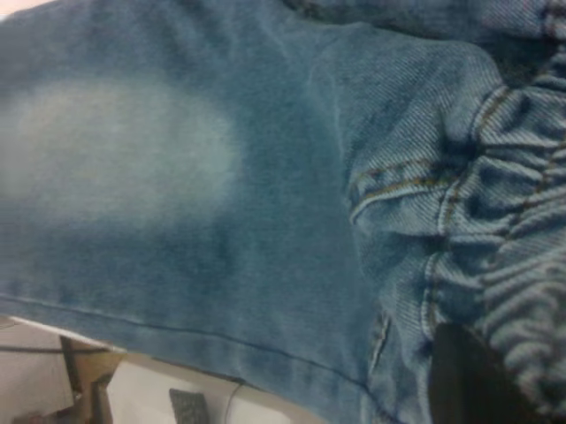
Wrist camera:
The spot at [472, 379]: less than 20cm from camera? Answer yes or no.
Yes

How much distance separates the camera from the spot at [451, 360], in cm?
Approximately 10.4cm

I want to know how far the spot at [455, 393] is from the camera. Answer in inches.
Approximately 3.6in

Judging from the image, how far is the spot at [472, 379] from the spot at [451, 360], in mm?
Approximately 7mm

